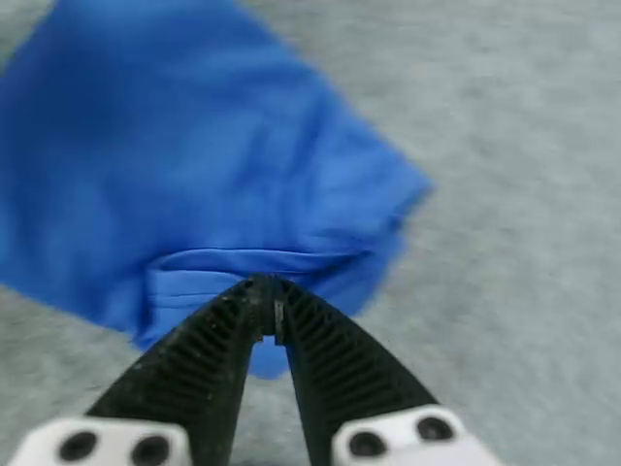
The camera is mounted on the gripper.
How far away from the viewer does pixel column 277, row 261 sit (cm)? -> 22.7 centimeters
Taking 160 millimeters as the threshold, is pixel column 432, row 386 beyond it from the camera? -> yes
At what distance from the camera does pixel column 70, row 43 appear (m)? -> 0.187 meters
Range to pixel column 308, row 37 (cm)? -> 21.9 centimeters
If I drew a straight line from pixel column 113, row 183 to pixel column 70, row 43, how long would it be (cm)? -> 6.1 centimeters
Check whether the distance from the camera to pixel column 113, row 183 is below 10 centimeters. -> no
